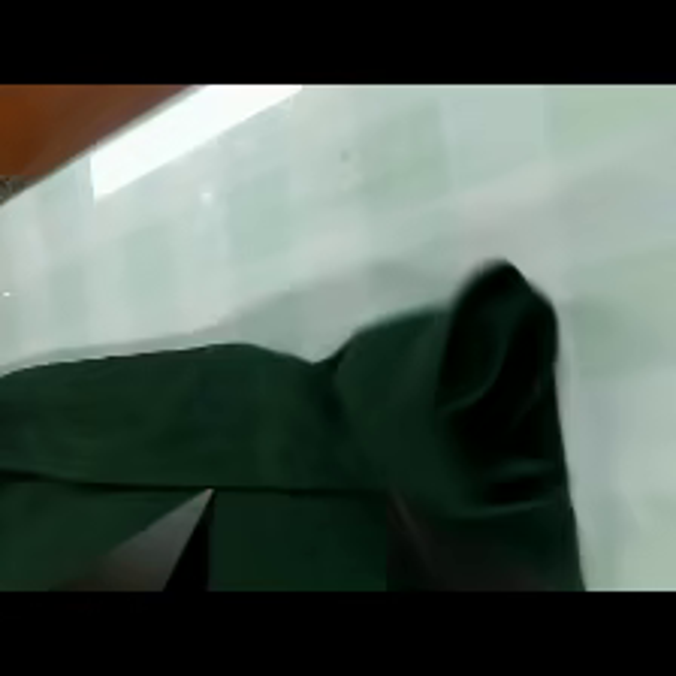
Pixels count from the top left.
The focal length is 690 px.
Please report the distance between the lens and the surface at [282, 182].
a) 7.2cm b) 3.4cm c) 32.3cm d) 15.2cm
c
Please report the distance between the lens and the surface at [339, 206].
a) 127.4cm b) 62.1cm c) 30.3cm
c
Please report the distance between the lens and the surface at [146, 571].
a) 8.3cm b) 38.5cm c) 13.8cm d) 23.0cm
c
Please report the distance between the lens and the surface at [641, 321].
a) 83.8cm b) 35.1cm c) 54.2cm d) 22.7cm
d
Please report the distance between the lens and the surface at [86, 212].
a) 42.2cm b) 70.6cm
a
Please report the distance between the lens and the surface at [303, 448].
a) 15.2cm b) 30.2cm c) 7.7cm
b
